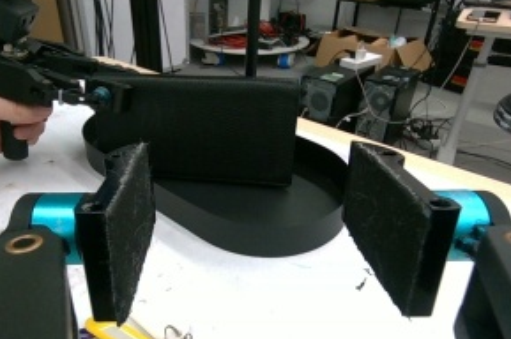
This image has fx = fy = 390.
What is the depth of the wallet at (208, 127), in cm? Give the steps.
True size ≈ 19.4 cm
Opposite edges: (91, 119), (294, 133)
Size in the image = √((294 − 91)² + (133 − 119)²) = 203 px
Depth = focal length × true size / size in the image = 390 × 19.4 / 203 = 37.3 cm
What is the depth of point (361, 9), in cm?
303.0
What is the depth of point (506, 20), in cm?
111.4
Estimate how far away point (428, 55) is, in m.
2.355
